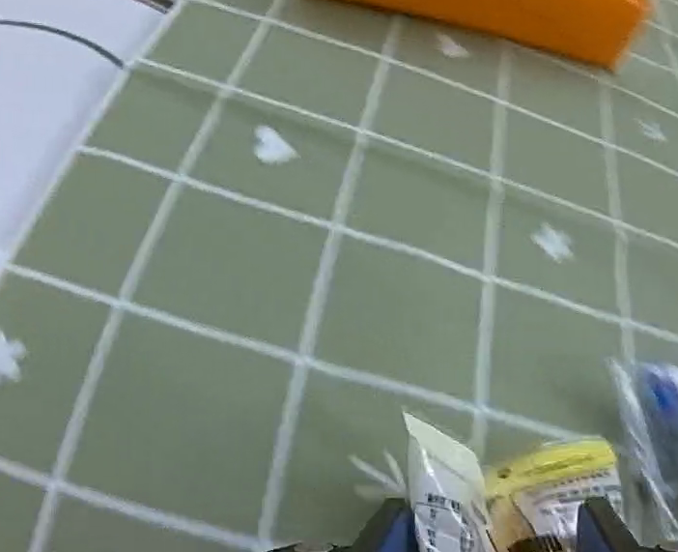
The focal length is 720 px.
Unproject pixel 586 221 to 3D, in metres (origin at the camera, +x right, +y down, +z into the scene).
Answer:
(0.088, -0.020, 0.250)

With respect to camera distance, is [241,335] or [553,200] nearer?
[241,335]

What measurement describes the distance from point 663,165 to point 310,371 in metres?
0.191

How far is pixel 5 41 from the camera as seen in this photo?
0.786ft

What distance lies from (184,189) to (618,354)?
0.467ft

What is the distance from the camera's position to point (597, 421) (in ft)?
0.645

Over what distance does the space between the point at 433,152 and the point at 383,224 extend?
0.043m

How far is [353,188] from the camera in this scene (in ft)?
0.753

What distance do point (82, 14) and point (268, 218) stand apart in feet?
0.413

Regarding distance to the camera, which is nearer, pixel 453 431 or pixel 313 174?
pixel 453 431

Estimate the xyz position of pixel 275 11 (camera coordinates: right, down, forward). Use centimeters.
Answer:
(-2.9, -10.7, 28.1)

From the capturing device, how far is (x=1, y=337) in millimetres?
167

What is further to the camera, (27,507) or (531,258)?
(531,258)

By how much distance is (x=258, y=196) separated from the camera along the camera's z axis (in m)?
0.217

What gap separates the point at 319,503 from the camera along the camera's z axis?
0.163 metres

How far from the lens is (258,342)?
0.612 ft

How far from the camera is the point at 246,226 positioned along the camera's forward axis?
20.9cm
